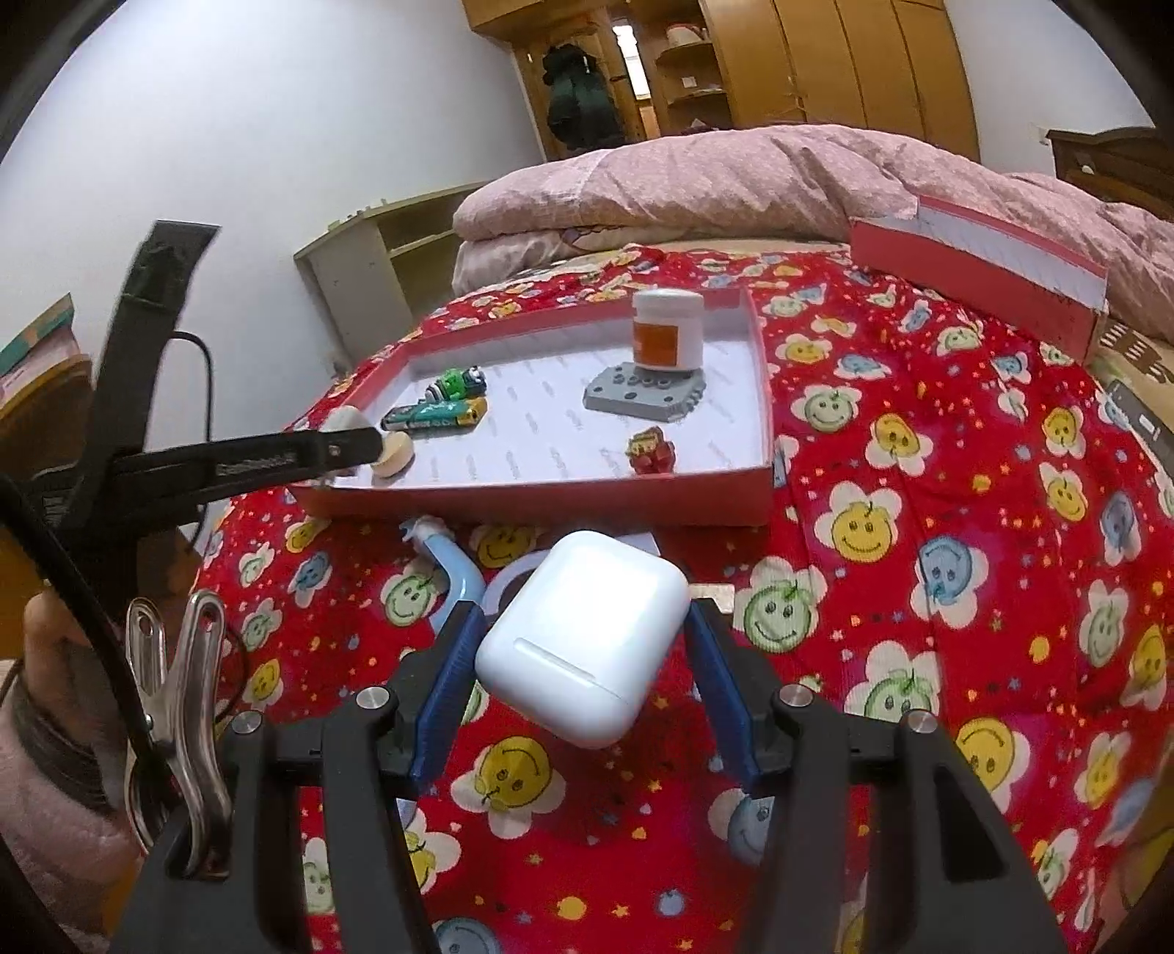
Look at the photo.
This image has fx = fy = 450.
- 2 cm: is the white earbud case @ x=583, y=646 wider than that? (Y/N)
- Y
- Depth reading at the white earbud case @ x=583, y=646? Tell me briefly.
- About 10.1 cm from the camera.
